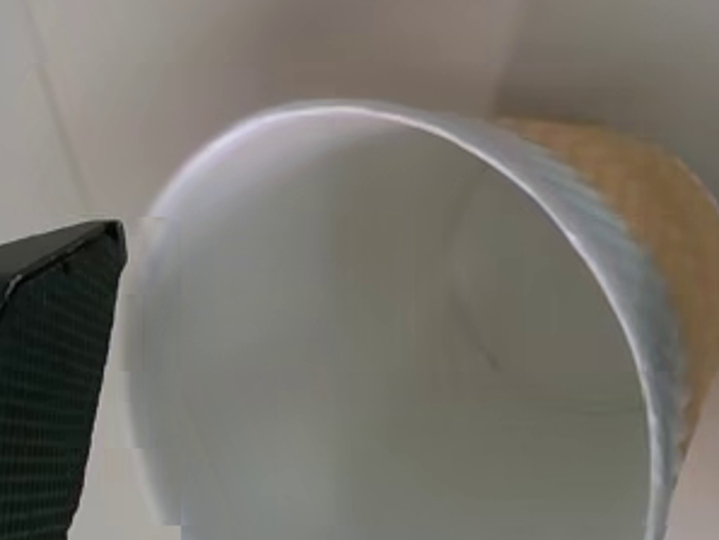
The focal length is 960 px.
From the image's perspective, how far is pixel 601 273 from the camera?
0.290 ft

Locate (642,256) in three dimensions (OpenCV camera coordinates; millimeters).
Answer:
(30, -2, 103)

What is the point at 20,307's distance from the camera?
0.075 meters

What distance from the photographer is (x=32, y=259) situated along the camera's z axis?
3.24 inches

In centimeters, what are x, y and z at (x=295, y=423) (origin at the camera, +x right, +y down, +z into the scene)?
(-0.9, 2.1, 13.4)

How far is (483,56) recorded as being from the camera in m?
0.181

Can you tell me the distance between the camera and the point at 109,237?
3.95 inches

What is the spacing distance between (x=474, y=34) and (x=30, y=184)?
0.139m

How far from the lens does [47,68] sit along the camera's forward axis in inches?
9.67

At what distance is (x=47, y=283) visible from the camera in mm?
81

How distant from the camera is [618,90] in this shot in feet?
0.554

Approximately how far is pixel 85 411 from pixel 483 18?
0.386ft

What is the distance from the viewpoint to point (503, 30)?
178 mm

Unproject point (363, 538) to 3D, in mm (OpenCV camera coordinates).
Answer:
(0, 35, 130)
